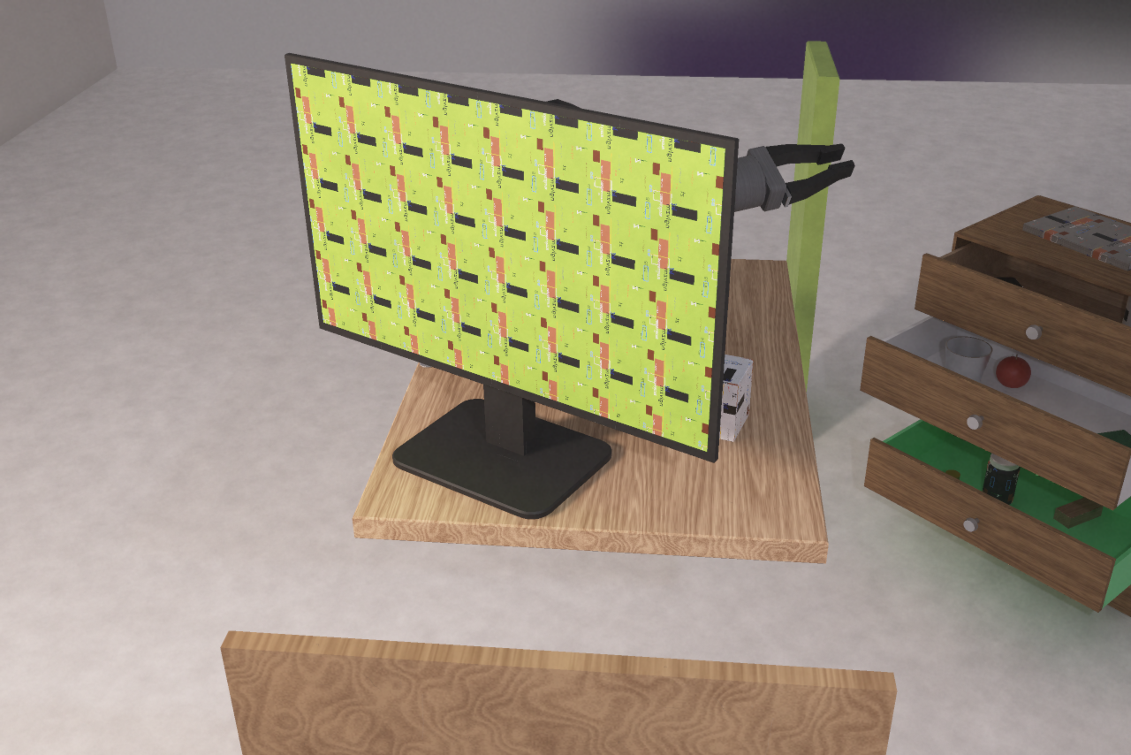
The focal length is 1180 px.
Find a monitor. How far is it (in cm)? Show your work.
Location: (520, 268)
Endpoints: (485, 503), (512, 95)
Span in the image = sqrt((512 - 485)**2 + (503 - 95)**2) = 409 px
Real span ~ 44.3 cm
Depth = focal length * real span / span in the image = 1180 * 44.3 / 409 = 127.8 cm
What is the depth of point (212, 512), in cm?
269.7
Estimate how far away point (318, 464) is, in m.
2.861
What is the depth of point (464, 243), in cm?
127.0
